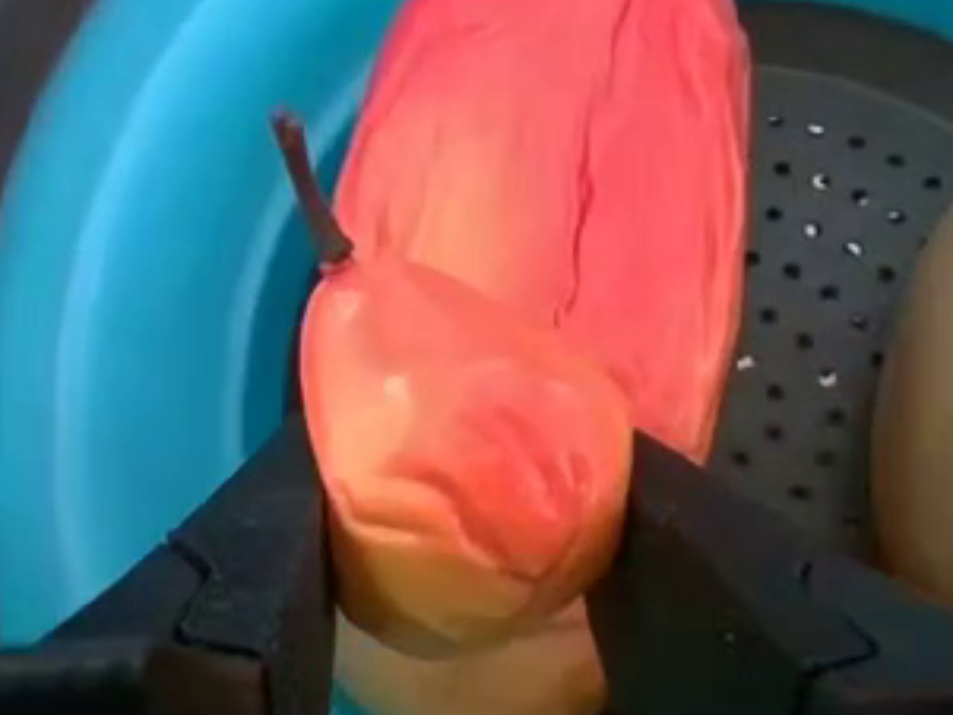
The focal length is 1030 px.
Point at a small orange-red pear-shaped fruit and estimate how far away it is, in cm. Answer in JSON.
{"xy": [467, 419], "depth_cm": 8.7}
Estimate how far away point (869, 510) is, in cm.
15.1
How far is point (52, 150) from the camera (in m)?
0.130
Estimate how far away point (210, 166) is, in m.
0.146
